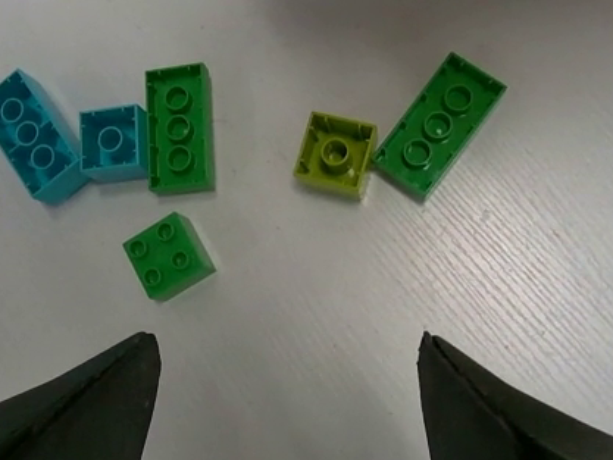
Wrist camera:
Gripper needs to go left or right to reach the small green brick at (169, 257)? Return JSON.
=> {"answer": "left"}
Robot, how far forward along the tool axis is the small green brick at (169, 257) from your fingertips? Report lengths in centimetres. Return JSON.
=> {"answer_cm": 10.1}
